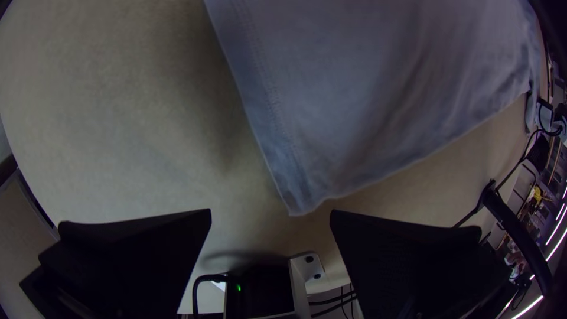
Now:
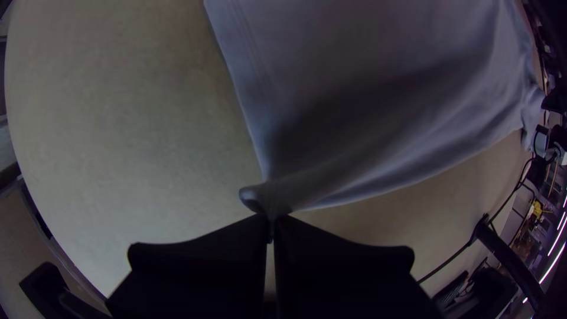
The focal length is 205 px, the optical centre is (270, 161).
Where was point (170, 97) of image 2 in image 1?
[143, 29]
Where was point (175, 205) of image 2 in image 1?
[148, 147]
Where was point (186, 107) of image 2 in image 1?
[158, 37]
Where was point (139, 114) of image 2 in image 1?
[113, 53]
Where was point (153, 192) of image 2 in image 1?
[126, 135]
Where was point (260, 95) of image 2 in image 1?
[233, 13]
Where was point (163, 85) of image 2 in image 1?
[137, 20]
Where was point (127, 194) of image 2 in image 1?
[102, 142]
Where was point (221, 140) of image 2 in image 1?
[193, 65]
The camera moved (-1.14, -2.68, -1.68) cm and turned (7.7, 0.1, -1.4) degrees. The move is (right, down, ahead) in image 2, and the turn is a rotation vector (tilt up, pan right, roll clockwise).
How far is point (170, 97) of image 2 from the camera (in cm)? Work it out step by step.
In image 1: (143, 29)
Lens distortion: too large to triangulate
Estimated depth ~ 10.7 cm
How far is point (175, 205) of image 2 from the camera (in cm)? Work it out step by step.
In image 1: (148, 147)
Lens distortion: too large to triangulate
Estimated depth ~ 13.1 cm
